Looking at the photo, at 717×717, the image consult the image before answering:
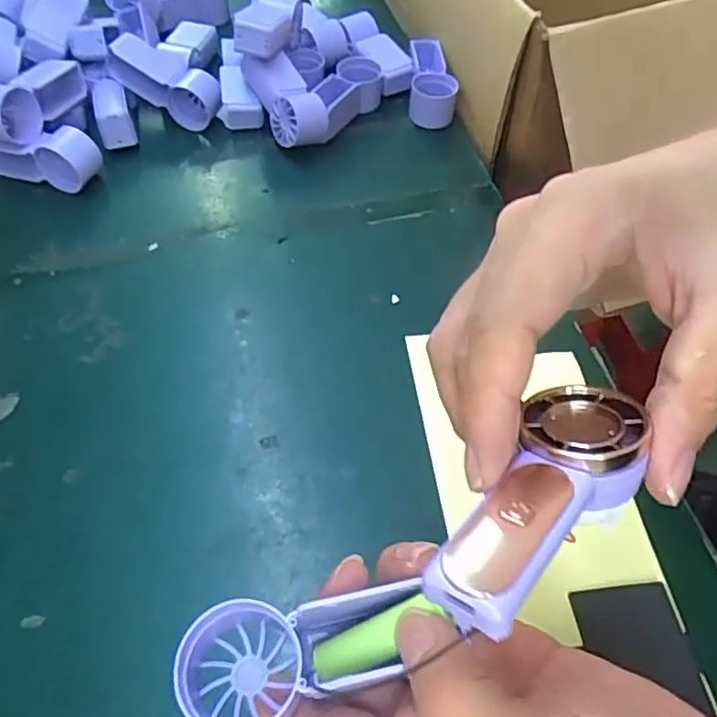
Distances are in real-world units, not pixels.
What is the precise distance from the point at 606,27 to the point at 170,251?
0.348 metres

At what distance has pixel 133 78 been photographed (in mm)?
524

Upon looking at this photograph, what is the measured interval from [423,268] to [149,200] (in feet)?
0.743

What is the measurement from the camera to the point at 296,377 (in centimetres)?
39.7

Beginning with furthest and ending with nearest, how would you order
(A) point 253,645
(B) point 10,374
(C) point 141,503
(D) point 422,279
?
(D) point 422,279
(B) point 10,374
(C) point 141,503
(A) point 253,645

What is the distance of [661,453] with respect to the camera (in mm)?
181

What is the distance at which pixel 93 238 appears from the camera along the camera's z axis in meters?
0.467

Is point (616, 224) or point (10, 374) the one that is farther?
point (10, 374)

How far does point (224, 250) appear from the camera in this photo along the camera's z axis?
459 millimetres

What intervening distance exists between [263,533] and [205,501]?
39 millimetres

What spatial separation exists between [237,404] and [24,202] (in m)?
0.263

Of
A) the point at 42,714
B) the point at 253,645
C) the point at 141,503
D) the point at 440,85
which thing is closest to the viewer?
the point at 253,645

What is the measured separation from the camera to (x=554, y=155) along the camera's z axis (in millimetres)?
535

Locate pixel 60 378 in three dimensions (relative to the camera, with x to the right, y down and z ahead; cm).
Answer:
(-18.7, 1.2, 39.1)

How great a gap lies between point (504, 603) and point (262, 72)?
483mm

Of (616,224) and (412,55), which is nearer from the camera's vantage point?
(616,224)

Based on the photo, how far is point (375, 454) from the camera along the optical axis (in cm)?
36.7

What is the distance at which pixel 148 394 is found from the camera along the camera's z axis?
386 millimetres

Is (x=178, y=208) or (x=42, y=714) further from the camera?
(x=178, y=208)

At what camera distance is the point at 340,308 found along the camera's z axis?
431mm

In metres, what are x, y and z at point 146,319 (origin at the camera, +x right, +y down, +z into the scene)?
(-0.142, -0.026, 0.420)

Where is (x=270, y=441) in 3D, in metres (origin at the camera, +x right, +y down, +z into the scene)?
(-0.052, 0.049, 0.370)

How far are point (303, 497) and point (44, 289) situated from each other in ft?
0.795
